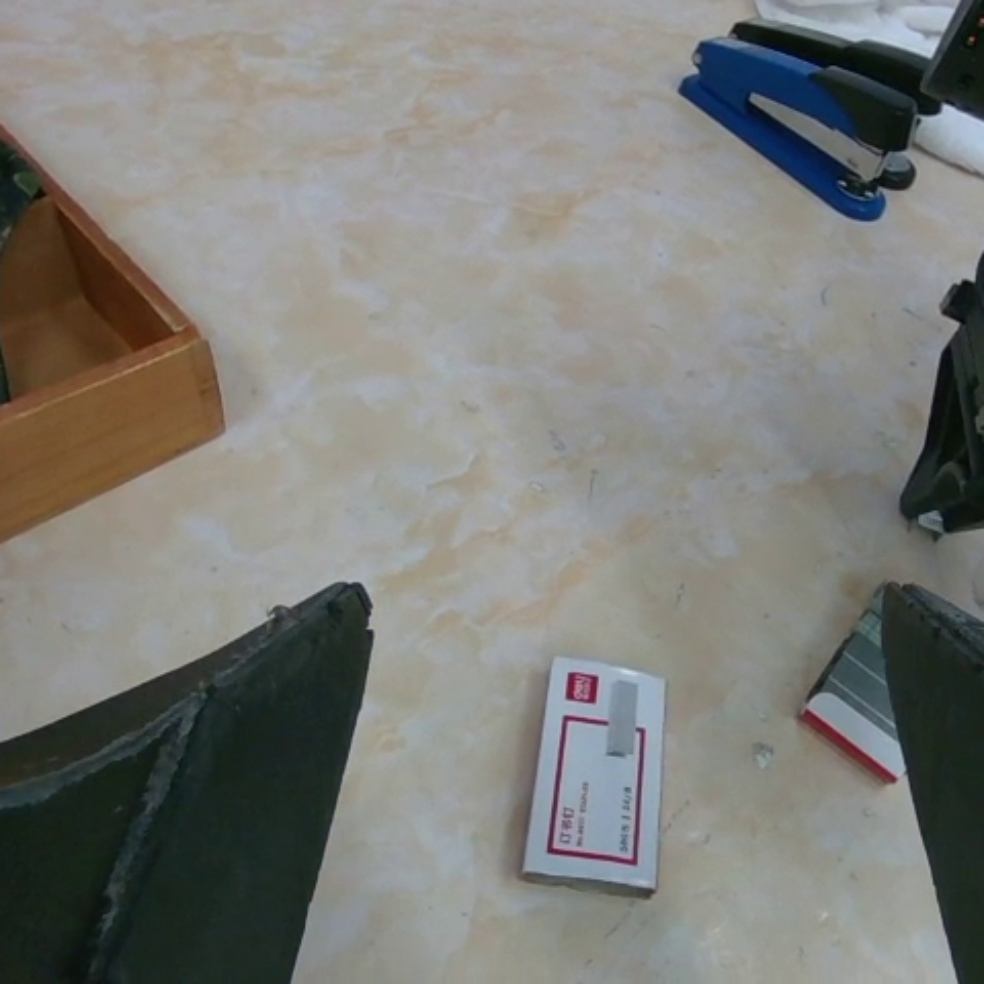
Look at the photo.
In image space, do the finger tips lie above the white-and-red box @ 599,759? yes
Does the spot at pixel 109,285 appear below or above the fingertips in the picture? above
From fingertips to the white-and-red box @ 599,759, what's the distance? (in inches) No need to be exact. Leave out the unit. 5
